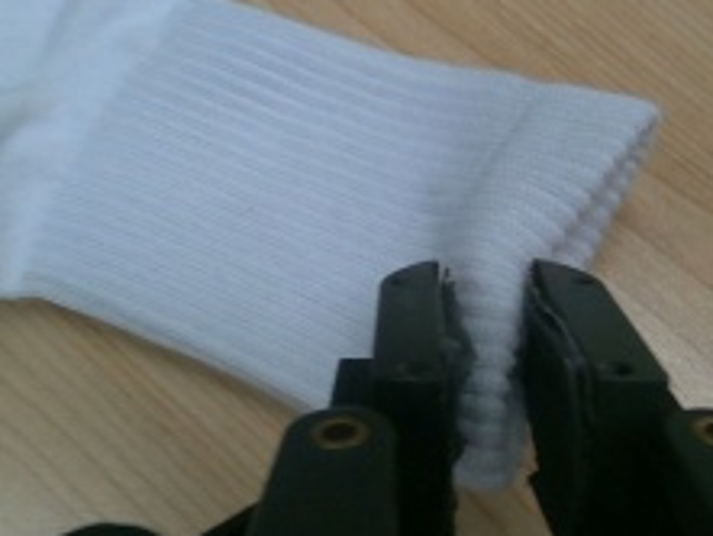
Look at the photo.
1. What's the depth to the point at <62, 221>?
133 millimeters
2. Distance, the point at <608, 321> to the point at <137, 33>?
117 millimeters
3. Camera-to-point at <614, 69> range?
144 millimeters
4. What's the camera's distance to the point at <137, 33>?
152 millimeters
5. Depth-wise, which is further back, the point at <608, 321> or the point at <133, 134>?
the point at <133, 134>
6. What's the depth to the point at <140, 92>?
145 millimeters
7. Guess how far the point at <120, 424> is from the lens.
138 millimeters
